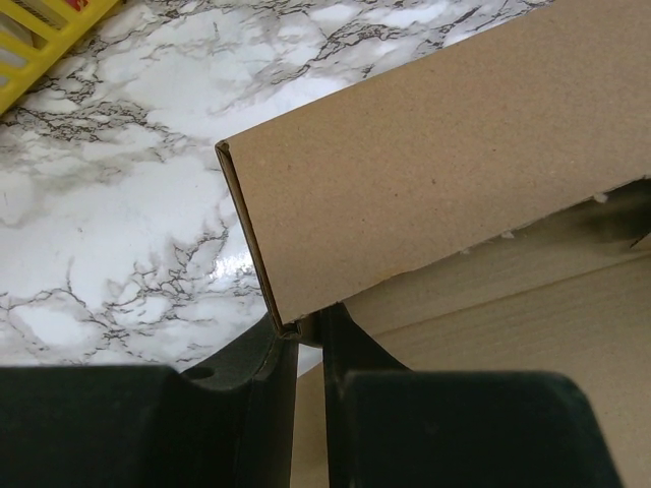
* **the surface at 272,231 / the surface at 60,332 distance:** 0.19 m
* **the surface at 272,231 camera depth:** 0.09 m
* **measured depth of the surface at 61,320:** 0.21 m
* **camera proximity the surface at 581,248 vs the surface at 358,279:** The surface at 358,279
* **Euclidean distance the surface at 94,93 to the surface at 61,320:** 0.13 m
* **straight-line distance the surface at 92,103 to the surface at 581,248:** 0.26 m
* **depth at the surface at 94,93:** 0.22 m
